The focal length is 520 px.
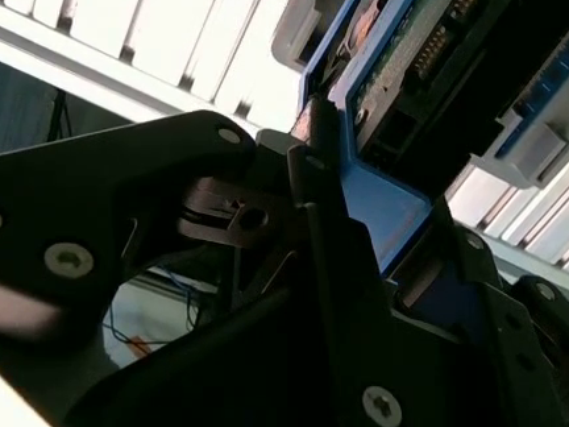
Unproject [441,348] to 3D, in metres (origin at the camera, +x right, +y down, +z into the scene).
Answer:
(0.027, 0.023, 0.087)

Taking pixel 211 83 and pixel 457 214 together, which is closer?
pixel 211 83

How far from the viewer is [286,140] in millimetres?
130

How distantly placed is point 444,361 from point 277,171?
5.3cm

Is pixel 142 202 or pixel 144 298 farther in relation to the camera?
pixel 144 298

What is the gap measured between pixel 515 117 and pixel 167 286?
1153 millimetres

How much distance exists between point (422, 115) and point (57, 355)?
0.091m

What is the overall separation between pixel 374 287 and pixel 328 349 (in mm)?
19

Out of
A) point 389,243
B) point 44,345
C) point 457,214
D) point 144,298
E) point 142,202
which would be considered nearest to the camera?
point 44,345

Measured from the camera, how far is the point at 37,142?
130.3 cm

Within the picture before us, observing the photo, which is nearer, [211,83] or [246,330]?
[246,330]

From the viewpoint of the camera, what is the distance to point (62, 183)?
8.2 centimetres

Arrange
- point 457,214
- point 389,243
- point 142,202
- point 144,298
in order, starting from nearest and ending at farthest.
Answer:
point 142,202 → point 389,243 → point 457,214 → point 144,298

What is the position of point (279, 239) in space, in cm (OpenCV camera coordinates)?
(-0.1, 0.5, 11.2)

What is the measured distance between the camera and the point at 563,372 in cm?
10.3

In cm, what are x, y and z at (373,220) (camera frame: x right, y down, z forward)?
(2.3, 0.2, 13.3)

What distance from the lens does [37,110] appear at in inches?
49.44

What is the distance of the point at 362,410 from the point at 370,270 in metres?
0.029

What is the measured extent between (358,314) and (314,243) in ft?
0.051

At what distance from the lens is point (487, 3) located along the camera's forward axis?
0.107 meters

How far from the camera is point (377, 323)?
0.078 meters

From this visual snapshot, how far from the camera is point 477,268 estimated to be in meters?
0.112

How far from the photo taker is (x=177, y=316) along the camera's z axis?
1.403 metres
